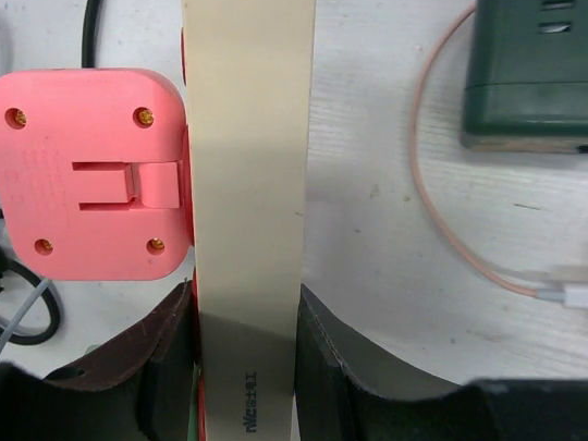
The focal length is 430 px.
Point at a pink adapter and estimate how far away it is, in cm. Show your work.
Location: (88, 144)
Opposite edges: (83, 69), (91, 279)
Size in pixels = √((91 − 83)² + (279 − 69)²) = 210 px
Real size ≈ 6.3 cm
Distance from the camera = focal length × real size ÷ size in pixels = 430 × 6.3 ÷ 210 = 12.9 cm
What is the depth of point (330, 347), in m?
0.089
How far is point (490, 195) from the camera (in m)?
0.181
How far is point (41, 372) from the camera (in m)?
0.318
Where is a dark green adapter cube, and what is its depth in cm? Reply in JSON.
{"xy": [526, 94], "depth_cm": 12.7}
